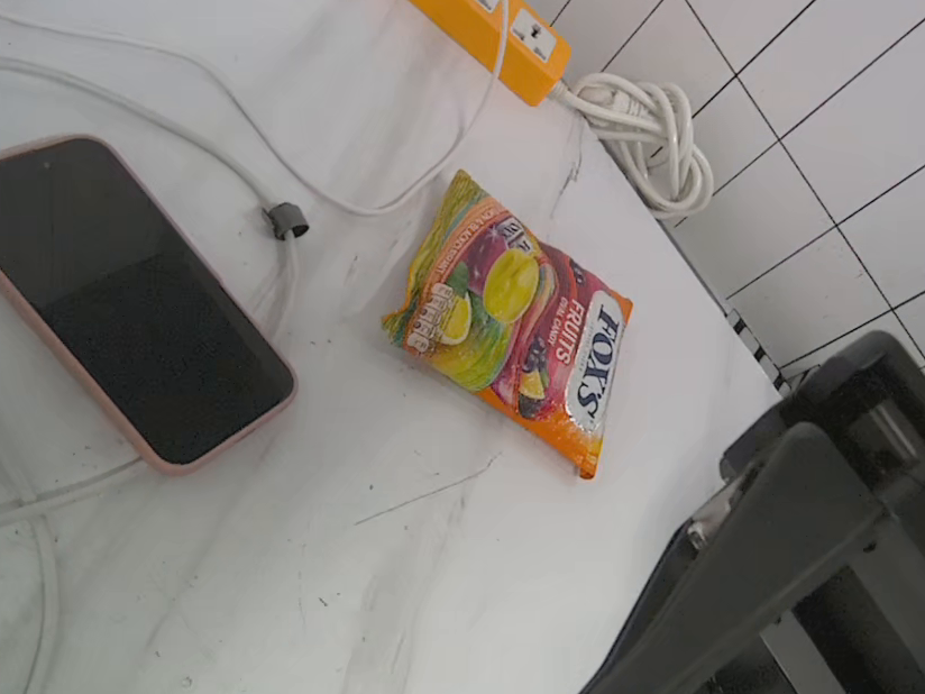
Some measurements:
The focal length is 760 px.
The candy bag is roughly 142 millimetres across.
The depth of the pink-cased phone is 321 millimetres.
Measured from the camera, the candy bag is 441 millimetres away.
